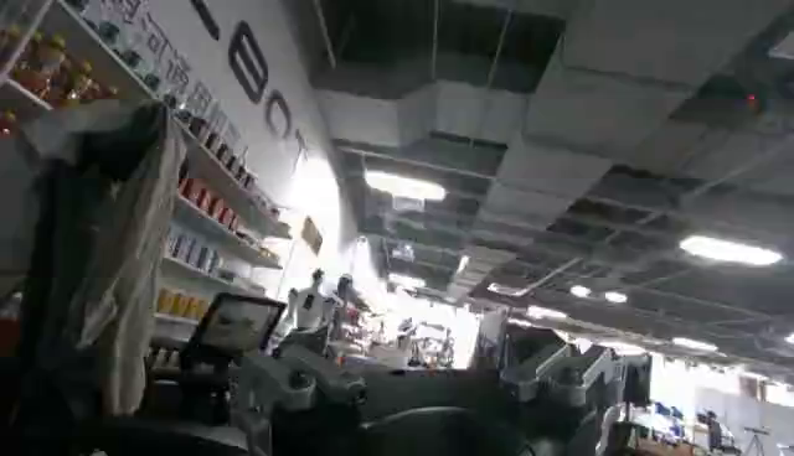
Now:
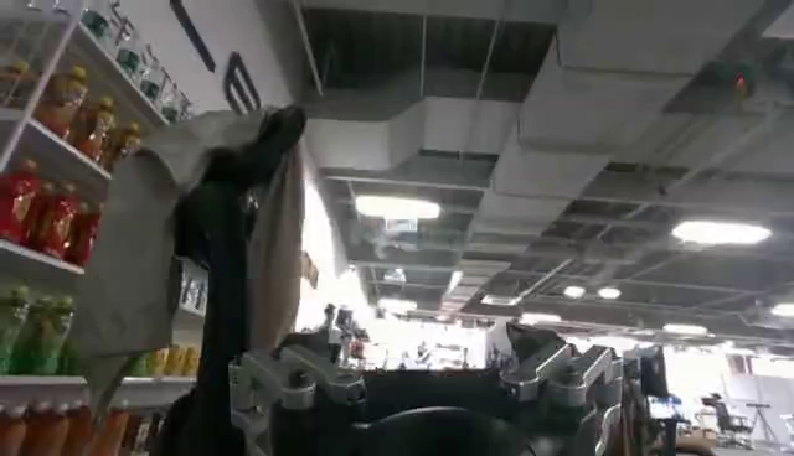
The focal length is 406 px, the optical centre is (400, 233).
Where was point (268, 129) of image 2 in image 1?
moved
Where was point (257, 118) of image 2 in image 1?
moved
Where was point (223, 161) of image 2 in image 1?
moved
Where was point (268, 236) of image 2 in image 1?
moved
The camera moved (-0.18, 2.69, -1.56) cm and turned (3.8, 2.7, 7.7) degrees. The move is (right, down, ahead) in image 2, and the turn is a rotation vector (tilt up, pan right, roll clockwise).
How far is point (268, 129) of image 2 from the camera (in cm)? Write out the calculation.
Match in image 1: it moved, so can't triangulate
Depth ~ 41.6 cm
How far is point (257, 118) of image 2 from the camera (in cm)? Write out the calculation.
Match in image 1: it moved, so can't triangulate
Depth ~ 42.7 cm
